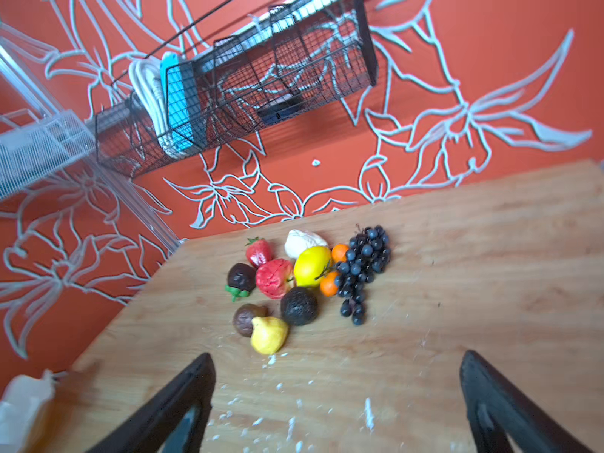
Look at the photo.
- In reach or out of reach: with a 140 millimetres straight-line reach from the fingertips, is the dark glossy fruit at (300, 310) within reach?
A) No B) Yes
- A
- Does a leftward translation of the gripper move it toward the lemon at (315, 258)?
A) Yes B) No
- A
- Is the small yellow fruit at (270, 327) to be moved right or left in the image to line up with the gripper, which stays still?
A) left B) right
- B
- Does the gripper lie to the right of the small brown fruit at (250, 310) in the frame?
A) Yes B) No
- A
- Compared to the lemon, which way vertically is the small yellow fruit at (270, 327) in the image, down or up?
A) down B) up
- A
